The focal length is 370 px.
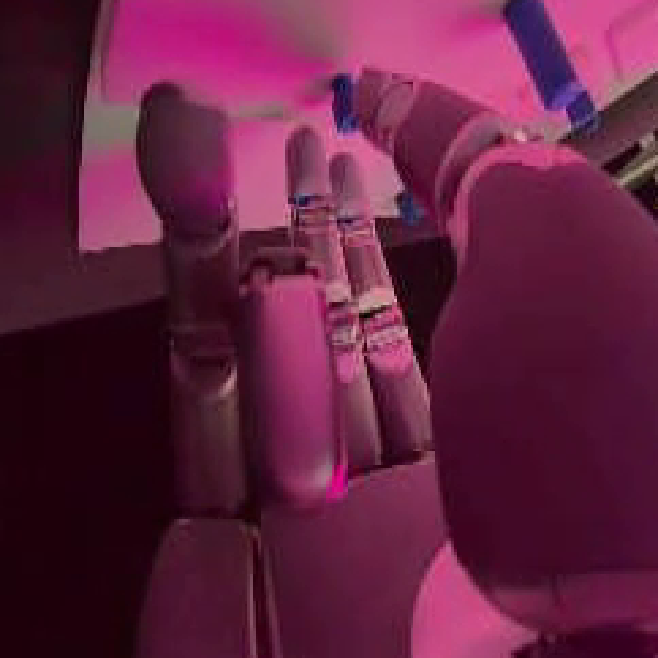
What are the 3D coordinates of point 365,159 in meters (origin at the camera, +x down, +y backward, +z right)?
(-0.077, -0.199, 0.019)

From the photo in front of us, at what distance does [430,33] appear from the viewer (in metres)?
0.12

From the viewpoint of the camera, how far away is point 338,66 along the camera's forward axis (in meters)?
0.12

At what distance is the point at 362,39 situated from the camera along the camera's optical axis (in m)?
0.12

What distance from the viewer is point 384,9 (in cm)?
10.5

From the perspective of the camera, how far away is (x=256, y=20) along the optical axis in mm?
95

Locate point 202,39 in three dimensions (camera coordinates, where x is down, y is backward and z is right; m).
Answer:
(-0.065, -0.095, -0.042)

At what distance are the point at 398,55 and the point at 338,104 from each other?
37 mm

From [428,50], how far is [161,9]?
0.342 feet

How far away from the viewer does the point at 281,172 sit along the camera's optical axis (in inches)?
7.22

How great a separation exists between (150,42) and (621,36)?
24.8 cm

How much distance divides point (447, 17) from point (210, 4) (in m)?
0.09

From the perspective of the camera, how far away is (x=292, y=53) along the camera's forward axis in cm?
11.2

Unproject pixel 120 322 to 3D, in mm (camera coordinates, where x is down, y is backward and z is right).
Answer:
(1, -288, -172)

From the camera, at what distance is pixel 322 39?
0.363ft

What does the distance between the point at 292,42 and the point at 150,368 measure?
24.7cm

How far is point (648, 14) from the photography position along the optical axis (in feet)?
0.39

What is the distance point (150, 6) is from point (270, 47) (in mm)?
42
